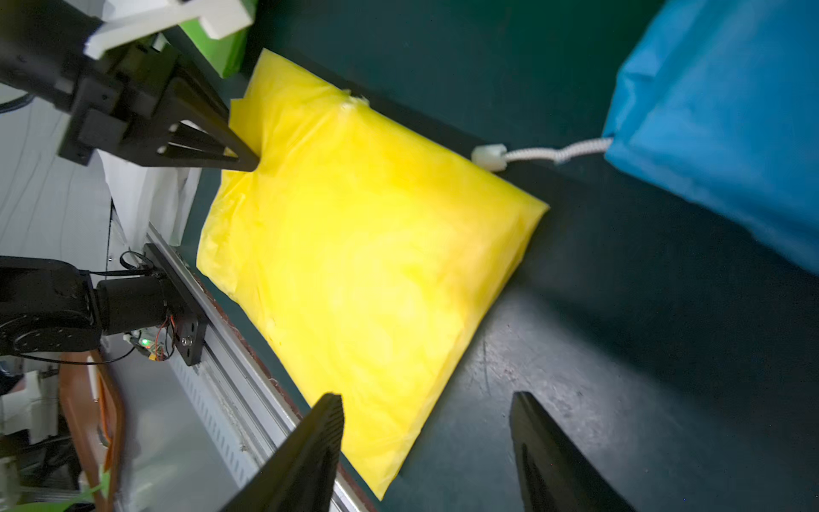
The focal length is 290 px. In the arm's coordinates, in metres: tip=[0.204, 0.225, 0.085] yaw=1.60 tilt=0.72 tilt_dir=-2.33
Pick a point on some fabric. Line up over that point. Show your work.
Fabric: pixel (362, 244)
Where the gripper would land: (487, 352)
Offset right in the picture: about -0.065 m
Offset up in the picture: about 0.057 m
Picture right, in the arm's axes = (cos(yaw), sin(yaw)) = (cos(1.60), sin(1.60)) = (-0.029, 1.000)
Picture up, in the arm's axes = (-sin(yaw), cos(yaw)) = (-1.000, -0.029)
Move = offset right * picture right + offset up * picture up = -0.065 * (-0.029, 1.000) + 0.057 * (-1.000, -0.029) = (-0.055, -0.067) m
Goal = tip + move = (0.204, 0.225) + (-0.055, -0.067) = (0.149, 0.158) m
Distance to move = sqrt((-0.055)^2 + (-0.067)^2) = 0.087 m
Lined up before moving (within 0.02 m)? 0.087 >= 0.02, so no
